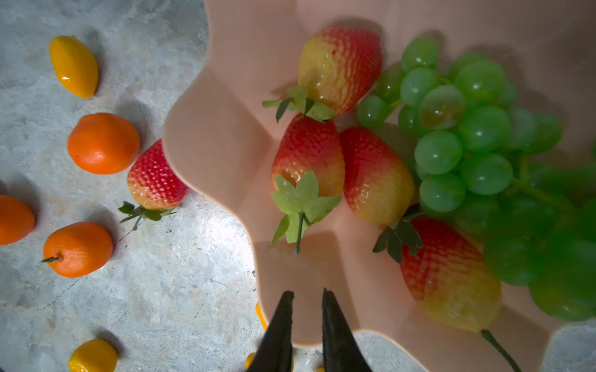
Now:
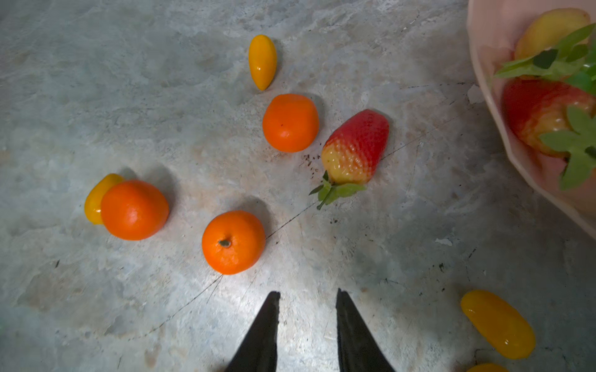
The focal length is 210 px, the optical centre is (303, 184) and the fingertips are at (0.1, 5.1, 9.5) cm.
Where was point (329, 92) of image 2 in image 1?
[156, 100]
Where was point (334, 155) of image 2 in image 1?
[134, 187]
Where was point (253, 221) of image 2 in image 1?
[89, 235]
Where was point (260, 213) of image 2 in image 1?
[108, 221]
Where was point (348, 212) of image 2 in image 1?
[180, 223]
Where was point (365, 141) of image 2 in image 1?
[158, 177]
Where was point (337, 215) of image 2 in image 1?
[171, 226]
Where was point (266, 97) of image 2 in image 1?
[97, 104]
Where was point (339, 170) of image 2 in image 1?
[142, 198]
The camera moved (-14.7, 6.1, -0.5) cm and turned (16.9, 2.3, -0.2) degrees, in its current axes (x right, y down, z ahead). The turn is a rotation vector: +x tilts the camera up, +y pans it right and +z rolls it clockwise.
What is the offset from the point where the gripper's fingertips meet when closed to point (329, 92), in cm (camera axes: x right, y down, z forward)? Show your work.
Match in image 1: (156, 100)
Lens distortion: small
Without the rotation = (156, 100) rotated by (-16.9, -2.3, 0.2) degrees = (154, 164)
Parallax in x = 154 - 329 = -175 px
Pixels from centre = 154 - 303 = -149 px
Depth = (focal length * move right - pixels from centre * move ahead) / parallax = (210 * (-14.7) - (-149) * (-0.5)) / (-175) = (-3087 - 74.5) / (-175) = -3161.5 / (-175) = 18.1 cm
Right of the camera ~ 2.3 cm
Down from the camera ~ -7.4 cm
From the fingertips = (right, down, depth) - fingertips = (2.3, -7.4, 18.1) - (0.1, 5.1, 9.5) = (2.2, -12.5, 8.6) cm
Is that point where the fingertips would close? no
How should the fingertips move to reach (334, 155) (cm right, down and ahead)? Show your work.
Match in image 1: (134, 187)
Lens distortion: small
Without the rotation = (134, 187) rotated by (-16.9, -2.3, 0.2) degrees = (110, 252)
Parallax in x = 110 - 334 = -224 px
Pixels from centre = 110 - 303 = -193 px
Depth = (focal length * move right - pixels from centre * move ahead) / parallax = (210 * (-14.7) - (-193) * (-0.5)) / (-224) = (-3087 - 96.5) / (-224) = -3183.5 / (-224) = 14.2 cm
Right of the camera ~ 2.1 cm
Down from the camera ~ -1.8 cm
From the fingertips = (right, down, depth) - fingertips = (2.1, -1.8, 14.2) - (0.1, 5.1, 9.5) = (2.0, -6.9, 4.7) cm
Is that point where the fingertips would close? no
